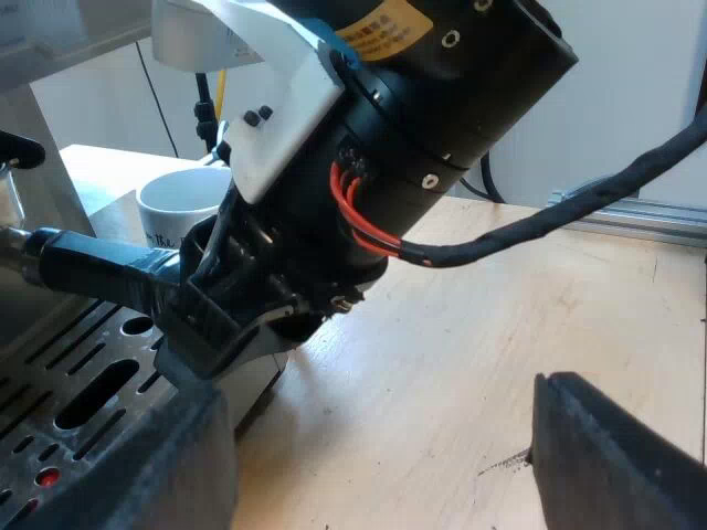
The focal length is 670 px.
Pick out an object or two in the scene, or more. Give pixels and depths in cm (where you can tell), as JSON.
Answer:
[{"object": "silver aluminium rail", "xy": [663, 215], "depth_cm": 56.3}, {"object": "plain white wall", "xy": [630, 88]}, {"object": "white ceramic mug", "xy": [182, 199], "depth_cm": 51.4}, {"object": "pale plywood tabletop", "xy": [497, 331], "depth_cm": 47.8}, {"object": "thin black stand pole", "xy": [201, 105]}, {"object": "espresso machine", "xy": [66, 375], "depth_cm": 37.0}]

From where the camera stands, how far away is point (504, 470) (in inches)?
14.65

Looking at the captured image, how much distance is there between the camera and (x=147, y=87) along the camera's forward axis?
148.2 cm

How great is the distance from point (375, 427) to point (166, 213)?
7.79 inches

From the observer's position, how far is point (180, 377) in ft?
0.891

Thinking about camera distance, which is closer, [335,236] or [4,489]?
[335,236]

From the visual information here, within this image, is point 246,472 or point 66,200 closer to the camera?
point 246,472

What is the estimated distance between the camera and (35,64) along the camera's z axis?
249 millimetres

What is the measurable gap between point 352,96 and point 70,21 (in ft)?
0.435

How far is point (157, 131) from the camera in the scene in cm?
154.4

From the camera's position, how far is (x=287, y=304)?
231 mm

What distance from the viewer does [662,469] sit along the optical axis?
0.083 m

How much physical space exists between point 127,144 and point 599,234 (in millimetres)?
1217

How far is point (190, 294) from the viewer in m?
0.244

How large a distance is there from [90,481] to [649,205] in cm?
57.4

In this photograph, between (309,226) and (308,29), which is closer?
(308,29)

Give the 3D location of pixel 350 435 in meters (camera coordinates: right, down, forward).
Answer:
(-0.007, 0.092, 0.400)

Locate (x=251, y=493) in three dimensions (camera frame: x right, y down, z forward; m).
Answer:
(-0.061, 0.115, 0.367)
